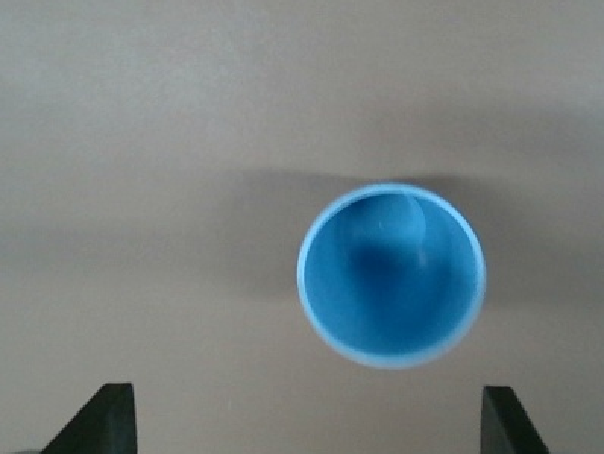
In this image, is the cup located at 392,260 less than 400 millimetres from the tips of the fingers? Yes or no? yes
